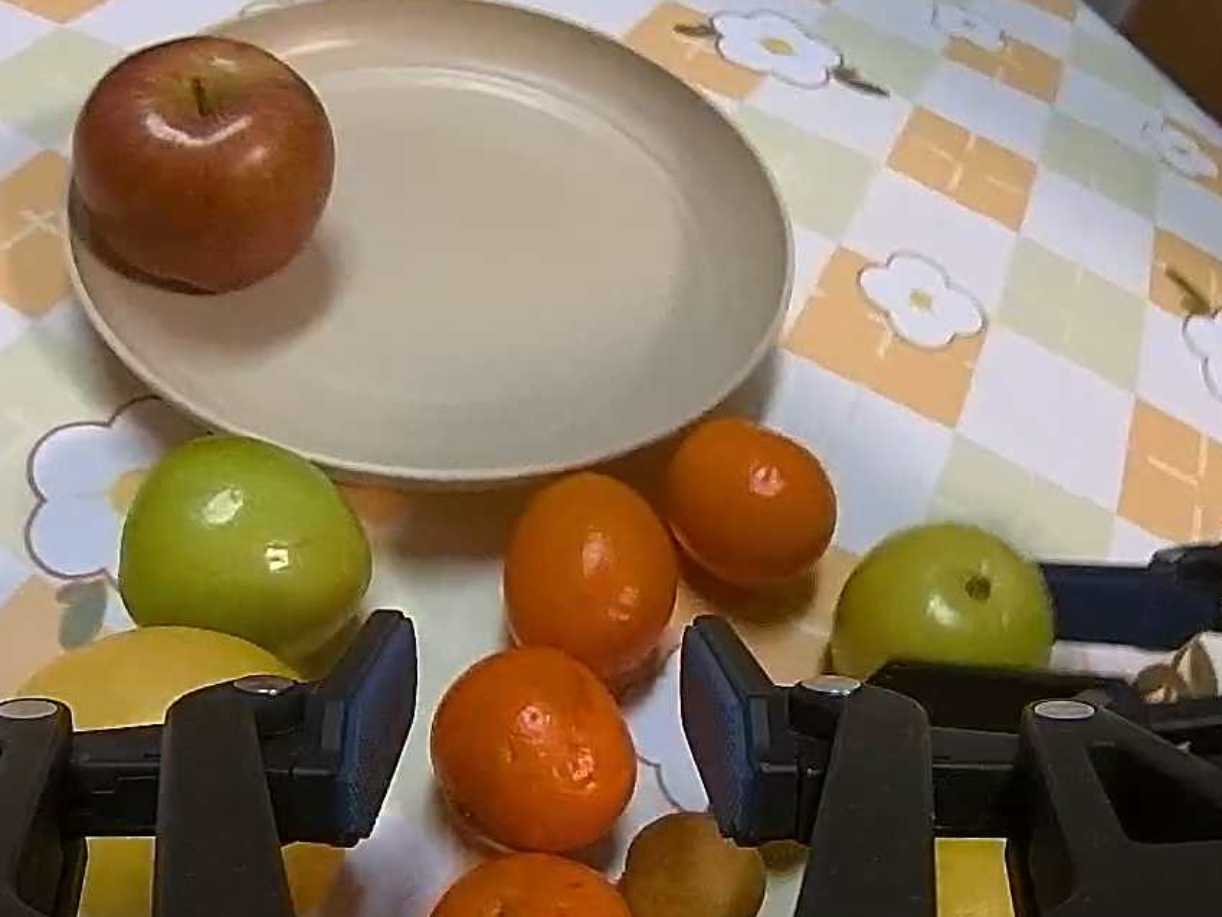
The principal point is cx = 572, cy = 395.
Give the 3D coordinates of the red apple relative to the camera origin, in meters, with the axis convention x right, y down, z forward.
(-0.078, -0.053, 0.235)
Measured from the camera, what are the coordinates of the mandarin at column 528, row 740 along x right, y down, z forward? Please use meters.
(-0.002, 0.061, 0.179)
